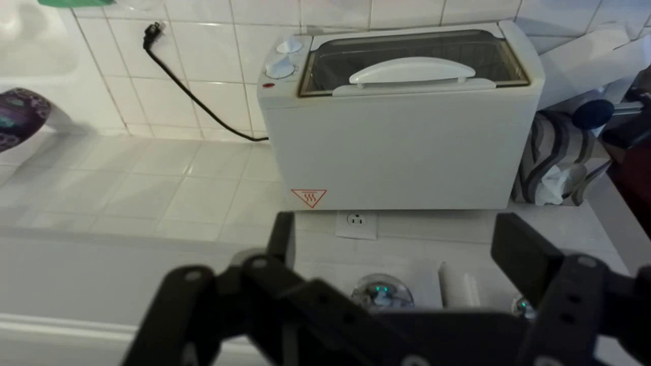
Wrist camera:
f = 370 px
Query: Estimate the true distance between the tissue box at (x=565, y=163) and the white toaster oven at (x=402, y=148).
Result: 0.297 metres
Query: Not the length, the width: how wide is the white toaster oven?
Result: 0.346 metres
Query: Quick one: depth of the tissue box?
Result: 0.610 metres
